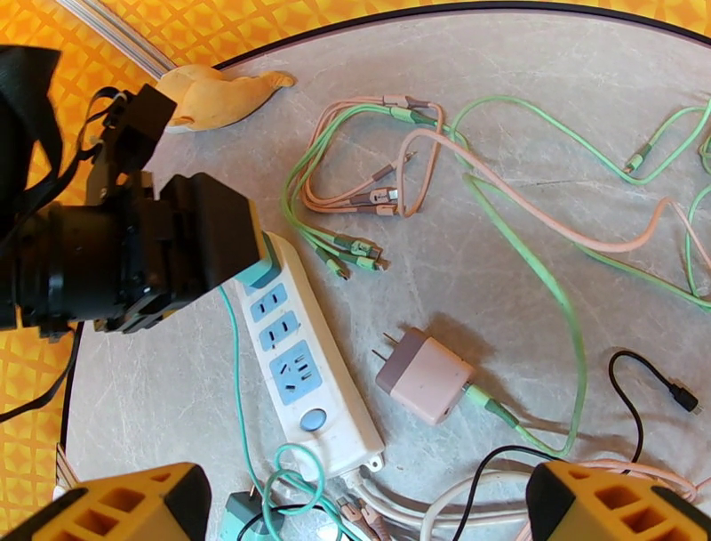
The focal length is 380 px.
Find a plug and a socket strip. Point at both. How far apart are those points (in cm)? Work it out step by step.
Plug: at (423, 375), depth ≈ 20.5 cm
Socket strip: at (319, 407), depth ≈ 22.2 cm
Difference across the image ≈ 6.6 cm
Depth difference = 22.2 - 20.5 = 1.7 cm
Straight-line distance = sqrt(difference across the image^2 + depth difference^2) = sqrt(6.6^2 + 1.7^2) = 6.8 cm
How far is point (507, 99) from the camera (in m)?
0.264
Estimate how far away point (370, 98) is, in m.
0.310
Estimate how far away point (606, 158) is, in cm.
21.3
